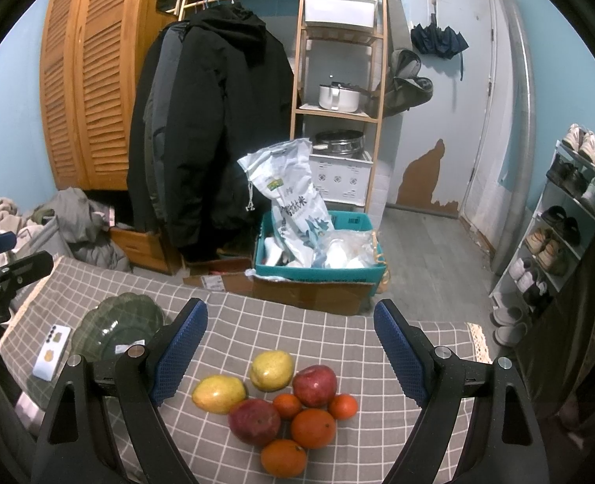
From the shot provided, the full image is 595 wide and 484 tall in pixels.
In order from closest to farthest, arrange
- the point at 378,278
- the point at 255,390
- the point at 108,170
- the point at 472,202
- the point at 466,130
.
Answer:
the point at 255,390, the point at 378,278, the point at 108,170, the point at 466,130, the point at 472,202

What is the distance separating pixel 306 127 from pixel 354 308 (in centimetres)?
76.1

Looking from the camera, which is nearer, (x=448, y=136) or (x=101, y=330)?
(x=101, y=330)

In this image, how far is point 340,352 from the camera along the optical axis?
40.9cm

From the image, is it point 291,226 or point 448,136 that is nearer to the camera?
point 291,226

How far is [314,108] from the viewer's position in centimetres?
73.7

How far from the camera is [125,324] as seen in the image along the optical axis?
396 mm

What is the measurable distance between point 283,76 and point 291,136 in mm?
278

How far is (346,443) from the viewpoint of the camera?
0.890ft

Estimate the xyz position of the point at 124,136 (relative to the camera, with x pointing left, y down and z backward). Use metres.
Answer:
(0.610, -0.372, -0.630)

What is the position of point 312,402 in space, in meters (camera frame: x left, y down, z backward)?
(-0.024, 0.233, -0.295)

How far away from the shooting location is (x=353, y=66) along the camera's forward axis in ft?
2.699

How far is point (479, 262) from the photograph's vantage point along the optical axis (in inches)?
48.57

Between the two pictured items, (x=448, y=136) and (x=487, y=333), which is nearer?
(x=487, y=333)

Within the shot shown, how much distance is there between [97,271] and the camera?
47.8 centimetres

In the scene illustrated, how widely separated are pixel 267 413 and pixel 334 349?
7.30 inches

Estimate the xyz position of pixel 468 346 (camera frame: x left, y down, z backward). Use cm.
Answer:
(-35.7, 21.6, -37.5)

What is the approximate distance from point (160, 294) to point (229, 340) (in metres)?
0.197

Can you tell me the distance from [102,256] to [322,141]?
1.061 meters

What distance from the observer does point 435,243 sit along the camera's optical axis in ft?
4.504

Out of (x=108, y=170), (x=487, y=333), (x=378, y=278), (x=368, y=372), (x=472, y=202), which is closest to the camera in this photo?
(x=368, y=372)

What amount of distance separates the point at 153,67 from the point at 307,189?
64.3cm

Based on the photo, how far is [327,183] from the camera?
81.0 cm
